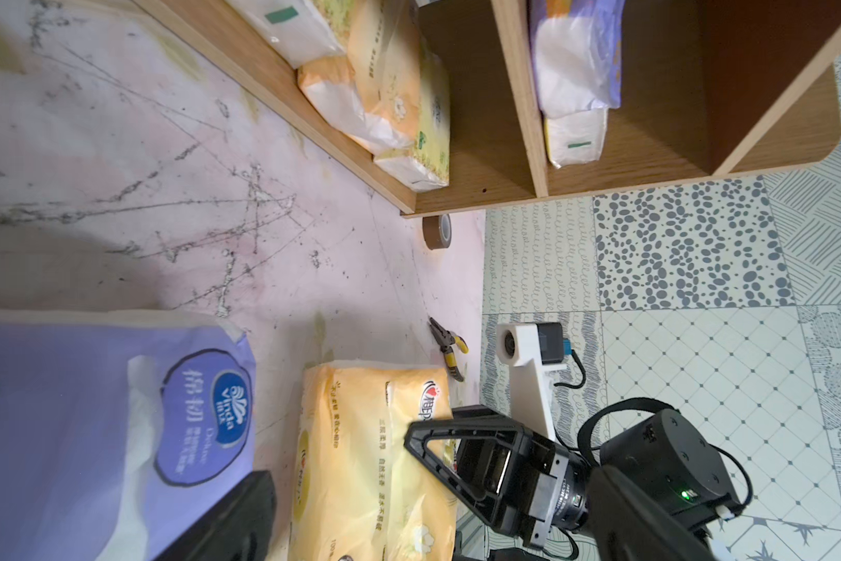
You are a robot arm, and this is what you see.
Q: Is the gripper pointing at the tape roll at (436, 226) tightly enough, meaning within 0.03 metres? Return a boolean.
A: false
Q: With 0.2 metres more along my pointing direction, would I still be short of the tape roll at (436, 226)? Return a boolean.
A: true
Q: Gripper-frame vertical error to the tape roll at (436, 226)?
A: down by 0.055 metres
